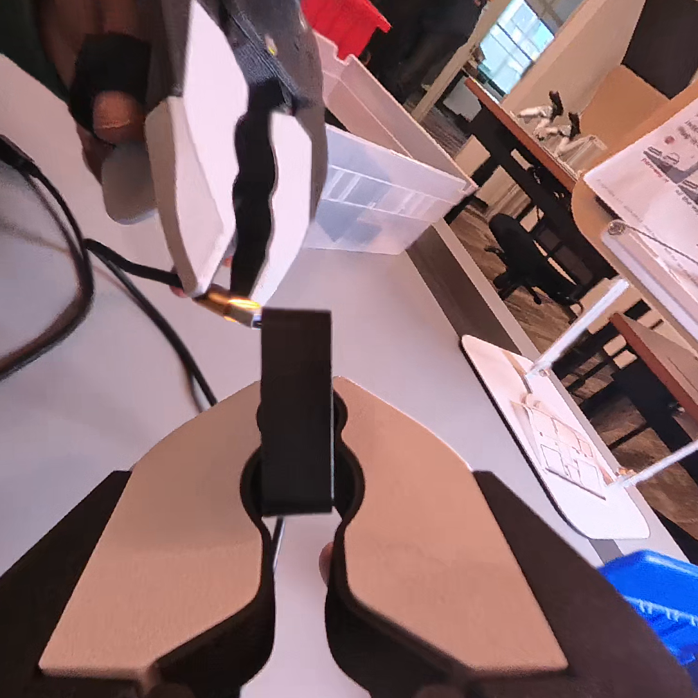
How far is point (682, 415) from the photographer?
5.356 ft

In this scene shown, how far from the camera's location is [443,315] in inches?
22.29

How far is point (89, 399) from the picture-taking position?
209mm

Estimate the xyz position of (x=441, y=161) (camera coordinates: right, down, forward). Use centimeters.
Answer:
(9.0, -18.4, 57.6)

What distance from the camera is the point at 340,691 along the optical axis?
0.187 meters

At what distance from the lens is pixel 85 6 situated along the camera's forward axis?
0.726ft

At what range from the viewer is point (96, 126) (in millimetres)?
175

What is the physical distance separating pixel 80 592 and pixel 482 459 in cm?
36.3

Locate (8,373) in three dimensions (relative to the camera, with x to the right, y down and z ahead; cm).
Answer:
(-13.3, 1.1, 19.0)

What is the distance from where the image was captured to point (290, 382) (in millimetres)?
79

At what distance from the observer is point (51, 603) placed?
0.063 meters

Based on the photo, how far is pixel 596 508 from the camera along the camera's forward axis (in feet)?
1.512

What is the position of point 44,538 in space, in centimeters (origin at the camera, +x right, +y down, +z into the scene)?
(-4.8, 3.0, 7.4)
